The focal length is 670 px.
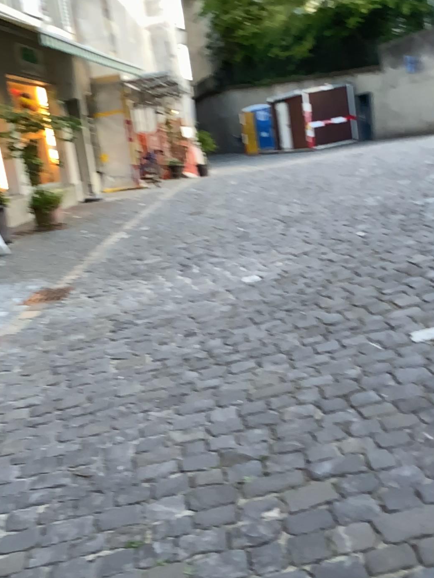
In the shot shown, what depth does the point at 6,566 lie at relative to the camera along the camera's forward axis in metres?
2.13

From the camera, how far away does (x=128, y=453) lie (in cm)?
269

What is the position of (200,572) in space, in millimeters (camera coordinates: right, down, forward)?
(-47, 816, 1918)

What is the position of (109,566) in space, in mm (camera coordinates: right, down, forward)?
(-327, 844, 2023)

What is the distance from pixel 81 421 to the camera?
10.1ft

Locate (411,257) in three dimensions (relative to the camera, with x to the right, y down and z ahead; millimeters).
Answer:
(1308, -206, 4522)

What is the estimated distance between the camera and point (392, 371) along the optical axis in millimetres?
2915

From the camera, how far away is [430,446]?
2281 mm

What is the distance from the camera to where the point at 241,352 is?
349 centimetres

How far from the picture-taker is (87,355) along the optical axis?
3956 millimetres

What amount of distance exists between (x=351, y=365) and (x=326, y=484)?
958 mm

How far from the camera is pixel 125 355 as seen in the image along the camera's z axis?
383 cm

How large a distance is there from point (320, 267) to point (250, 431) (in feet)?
7.69

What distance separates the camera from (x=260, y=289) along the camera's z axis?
457 cm

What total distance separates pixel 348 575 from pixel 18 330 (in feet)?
11.4
